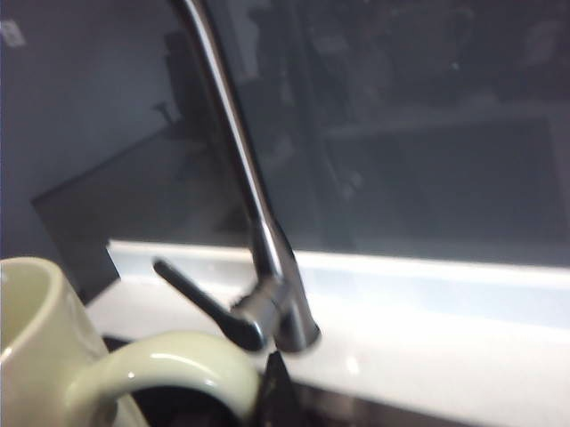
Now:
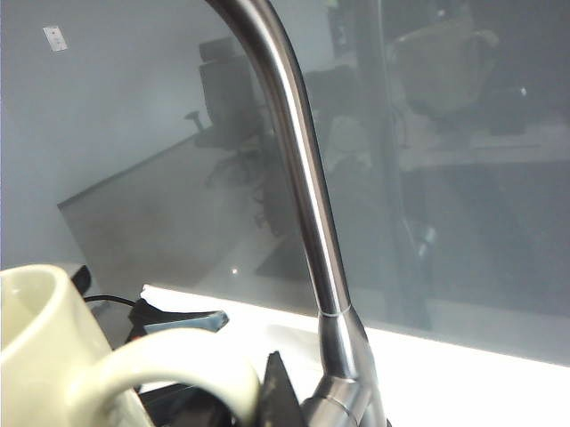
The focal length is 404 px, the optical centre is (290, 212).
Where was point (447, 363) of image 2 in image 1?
[360, 269]
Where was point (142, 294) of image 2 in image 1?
[108, 250]
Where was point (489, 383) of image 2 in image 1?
[390, 279]
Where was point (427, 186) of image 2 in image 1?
[328, 118]
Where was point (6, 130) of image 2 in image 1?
out of view
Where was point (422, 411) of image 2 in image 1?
[345, 313]
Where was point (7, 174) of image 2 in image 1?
out of view
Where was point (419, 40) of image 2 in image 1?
out of view
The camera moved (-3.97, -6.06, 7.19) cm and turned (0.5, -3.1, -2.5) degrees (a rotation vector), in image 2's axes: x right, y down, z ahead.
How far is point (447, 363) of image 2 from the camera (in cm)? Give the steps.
Match in image 1: (360, 269)
Lens distortion: small
With the camera's turn undone = (360, 269) rotated by (-0.5, 3.1, 2.5) degrees = (380, 277)
Disparity in y = 277 − 363 = -86 px
Pixels from centre = 277 − 212 = 65 px
Depth = (focal length × move down − pixels from centre × move ahead) / disparity = (404 × (-6.06) − 65 × 7.19) / (-86) = (-2448.24 − 467.35) / (-86) = -2915.59 / (-86) = 33.9 cm
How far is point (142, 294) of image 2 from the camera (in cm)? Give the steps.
Match in image 1: (108, 250)
Lens distortion: small
With the camera's turn undone = (108, 250) rotated by (-0.5, 3.1, 2.5) degrees = (132, 245)
Disparity in y = 245 − 294 = -49 px
Pixels from centre = 245 − 212 = 33 px
Depth = (focal length × move down − pixels from centre × move ahead) / disparity = (404 × (-6.06) − 33 × 7.19) / (-49) = (-2448.24 − 237.27) / (-49) = -2685.51 / (-49) = 54.8 cm
